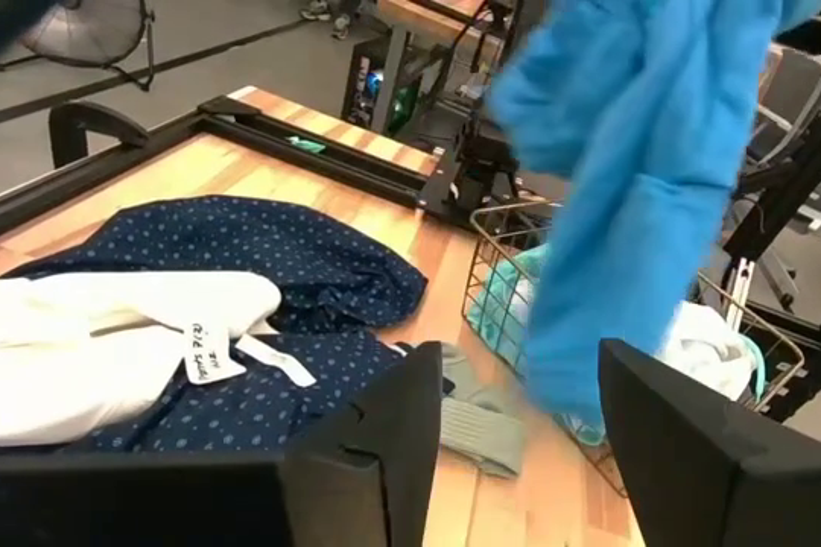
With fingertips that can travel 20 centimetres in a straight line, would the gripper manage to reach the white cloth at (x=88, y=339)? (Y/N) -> N
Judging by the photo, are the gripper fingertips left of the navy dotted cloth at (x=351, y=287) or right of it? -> right
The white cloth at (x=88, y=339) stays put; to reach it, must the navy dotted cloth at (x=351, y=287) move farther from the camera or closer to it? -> closer
